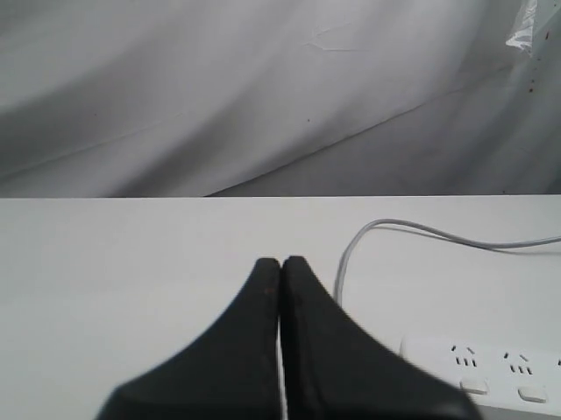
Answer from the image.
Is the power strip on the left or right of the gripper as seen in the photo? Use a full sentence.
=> With the gripper as reference, the power strip sits to the right.
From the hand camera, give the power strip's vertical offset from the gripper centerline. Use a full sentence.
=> In the end effector's frame, the power strip's up/down displacement from the approach line is 181 millimeters down.
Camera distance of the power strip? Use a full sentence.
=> The estimated depth of the power strip from the camera is 330 millimeters.
